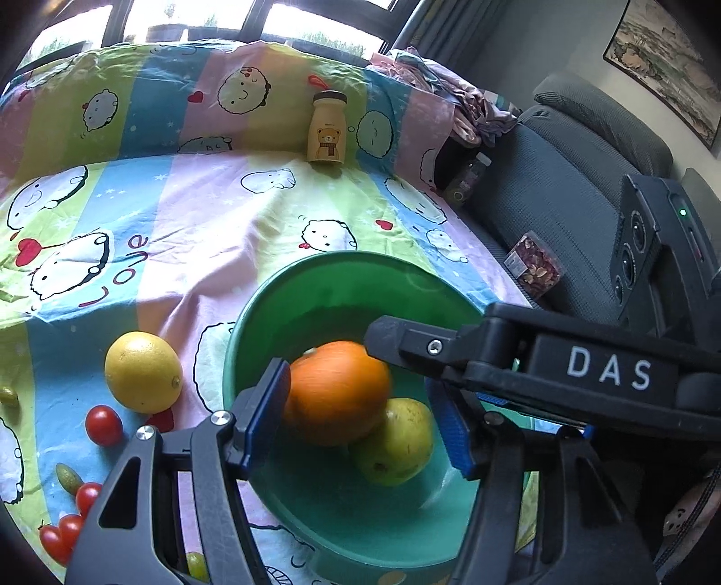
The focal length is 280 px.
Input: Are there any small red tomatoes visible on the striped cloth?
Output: Yes, several small red tomatoes are visible on the striped cloth.
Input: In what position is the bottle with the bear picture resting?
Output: Standing upright
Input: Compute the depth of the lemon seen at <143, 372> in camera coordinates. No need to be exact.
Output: 12 centimeters
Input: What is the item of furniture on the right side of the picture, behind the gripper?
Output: It is a grey sofa.
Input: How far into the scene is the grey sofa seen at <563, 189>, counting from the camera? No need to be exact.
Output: 53 centimeters
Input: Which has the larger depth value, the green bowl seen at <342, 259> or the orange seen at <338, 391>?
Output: The green bowl
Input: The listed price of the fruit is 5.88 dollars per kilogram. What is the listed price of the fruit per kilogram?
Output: 5.88 dollars
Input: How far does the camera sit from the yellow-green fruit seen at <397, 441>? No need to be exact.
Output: 14 centimeters
